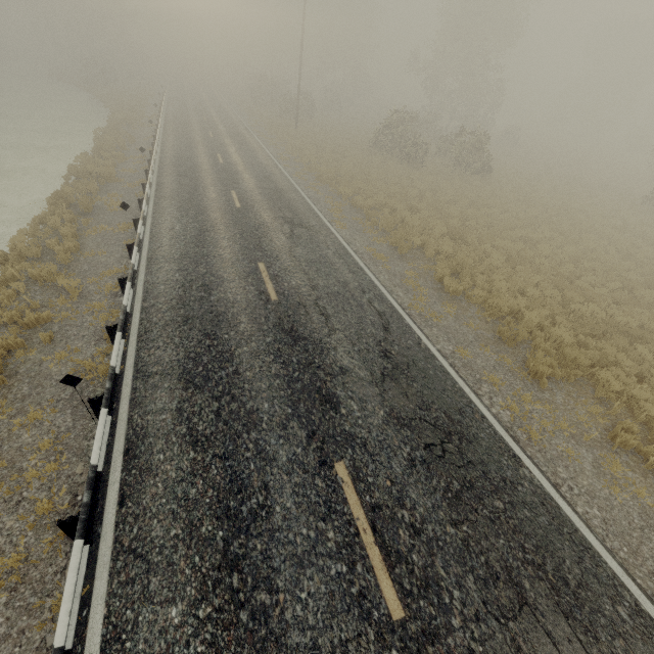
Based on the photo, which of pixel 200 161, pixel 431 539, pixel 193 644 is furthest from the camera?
pixel 200 161

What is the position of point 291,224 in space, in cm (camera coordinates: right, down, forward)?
(-150, -438, 1395)

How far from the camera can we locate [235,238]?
12297mm

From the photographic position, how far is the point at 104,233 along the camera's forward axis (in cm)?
1216

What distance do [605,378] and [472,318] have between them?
357 cm

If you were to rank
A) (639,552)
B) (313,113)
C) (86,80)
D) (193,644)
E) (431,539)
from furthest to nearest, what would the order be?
(86,80), (313,113), (639,552), (431,539), (193,644)

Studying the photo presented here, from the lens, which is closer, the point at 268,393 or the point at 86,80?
the point at 268,393

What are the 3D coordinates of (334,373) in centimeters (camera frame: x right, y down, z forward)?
(18, 107, 752)

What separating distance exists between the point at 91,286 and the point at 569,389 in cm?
1342

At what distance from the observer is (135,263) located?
9352mm

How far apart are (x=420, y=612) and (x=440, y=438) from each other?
2.86 m

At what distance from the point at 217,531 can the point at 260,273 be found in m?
7.44

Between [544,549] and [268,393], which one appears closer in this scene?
[544,549]

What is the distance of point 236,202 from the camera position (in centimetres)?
1511

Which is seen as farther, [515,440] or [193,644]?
[515,440]

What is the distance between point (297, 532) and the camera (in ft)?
16.2

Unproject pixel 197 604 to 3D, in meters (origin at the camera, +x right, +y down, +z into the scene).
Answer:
(-1.67, 3.59, 4.23)

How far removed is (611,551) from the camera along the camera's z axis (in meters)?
5.42

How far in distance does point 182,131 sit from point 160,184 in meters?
13.2

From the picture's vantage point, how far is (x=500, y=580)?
187 inches

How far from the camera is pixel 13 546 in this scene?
469 cm

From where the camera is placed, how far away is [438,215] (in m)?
17.2
